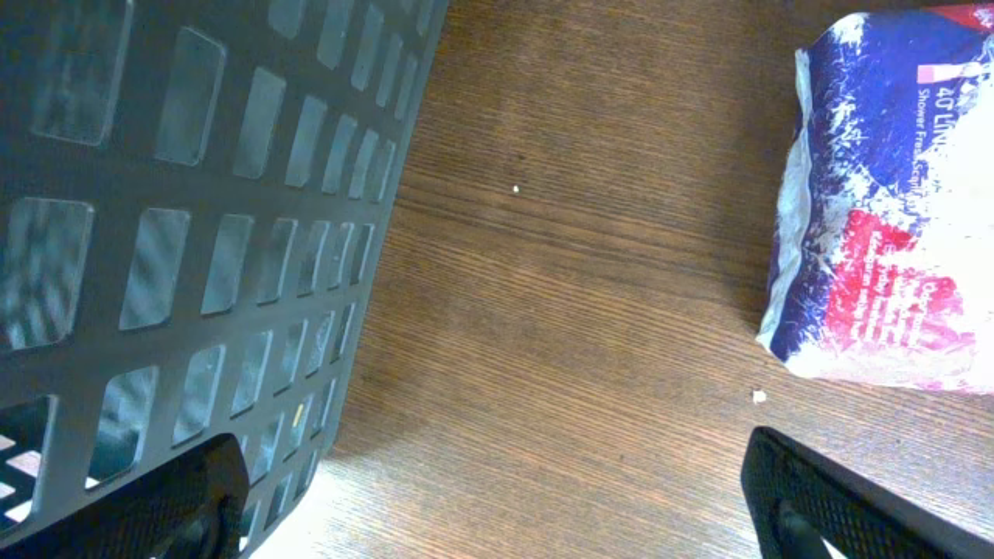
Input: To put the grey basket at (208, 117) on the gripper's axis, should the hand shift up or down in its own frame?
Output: up
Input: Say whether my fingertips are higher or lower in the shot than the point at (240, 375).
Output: lower
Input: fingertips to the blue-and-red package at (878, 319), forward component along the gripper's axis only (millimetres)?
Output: around 79 millimetres
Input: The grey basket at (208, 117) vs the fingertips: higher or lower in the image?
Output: higher
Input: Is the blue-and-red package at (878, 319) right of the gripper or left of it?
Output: right
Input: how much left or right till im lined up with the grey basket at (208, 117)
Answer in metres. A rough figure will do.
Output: 0.06 metres left
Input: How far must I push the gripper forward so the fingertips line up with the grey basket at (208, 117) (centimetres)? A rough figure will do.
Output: around 5 centimetres
